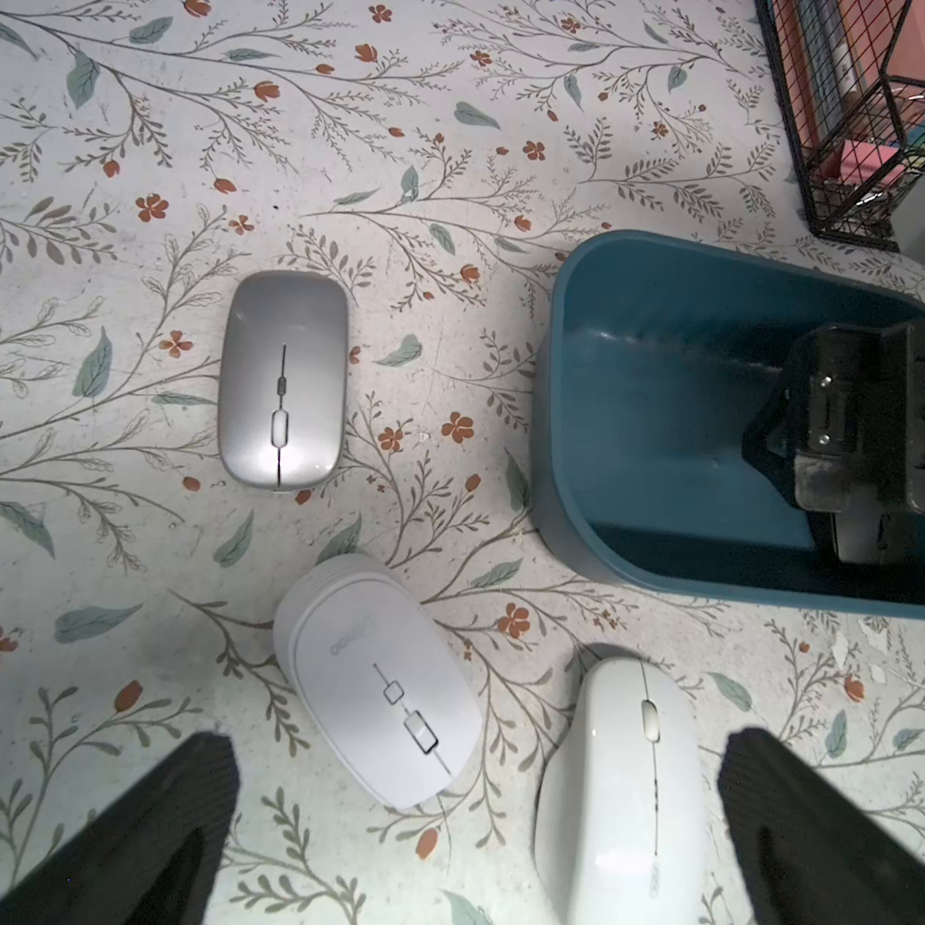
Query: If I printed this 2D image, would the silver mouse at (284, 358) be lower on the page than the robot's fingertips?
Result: No.
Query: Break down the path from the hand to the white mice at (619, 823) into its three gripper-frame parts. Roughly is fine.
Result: Right by 2 inches; down by 5 inches; forward by 2 inches.
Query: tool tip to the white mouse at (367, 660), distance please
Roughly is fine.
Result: Approximately 5 inches.
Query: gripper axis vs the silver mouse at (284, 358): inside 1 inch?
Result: No.
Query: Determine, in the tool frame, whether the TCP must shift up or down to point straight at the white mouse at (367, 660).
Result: Down.
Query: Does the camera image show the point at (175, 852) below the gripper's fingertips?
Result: Yes.
